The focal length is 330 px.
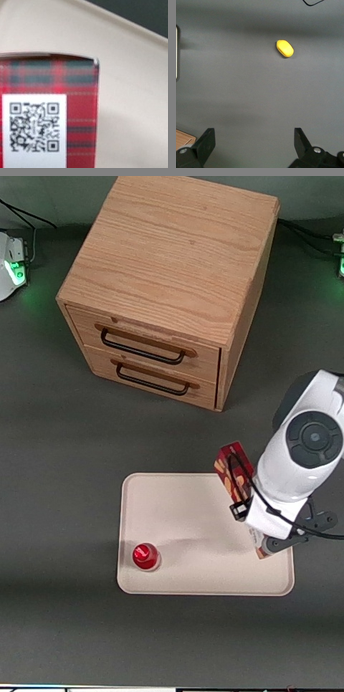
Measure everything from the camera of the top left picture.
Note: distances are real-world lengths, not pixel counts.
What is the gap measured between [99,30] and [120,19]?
2.1cm

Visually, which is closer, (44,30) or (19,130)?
(19,130)

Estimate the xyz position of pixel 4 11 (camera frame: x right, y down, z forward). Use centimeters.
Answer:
(-7.1, -6.4, 29.5)

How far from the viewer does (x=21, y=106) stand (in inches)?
3.87

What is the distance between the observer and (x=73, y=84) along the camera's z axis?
99 millimetres

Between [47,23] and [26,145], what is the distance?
21.6cm

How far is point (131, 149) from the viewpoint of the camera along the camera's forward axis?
0.311 m

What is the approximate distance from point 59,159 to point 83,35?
21.7 cm

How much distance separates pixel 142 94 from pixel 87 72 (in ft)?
0.727

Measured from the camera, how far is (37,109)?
0.324ft

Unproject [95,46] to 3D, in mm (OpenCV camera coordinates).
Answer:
(10, -33, 308)

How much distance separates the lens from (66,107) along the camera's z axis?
0.099 metres

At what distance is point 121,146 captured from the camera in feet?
1.015

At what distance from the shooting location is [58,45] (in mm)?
302

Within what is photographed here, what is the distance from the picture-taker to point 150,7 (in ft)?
1.042

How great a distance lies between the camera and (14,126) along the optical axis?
9.8cm

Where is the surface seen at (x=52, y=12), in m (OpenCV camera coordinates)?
(-0.029, -0.064, 0.302)

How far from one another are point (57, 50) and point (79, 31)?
0.088 feet
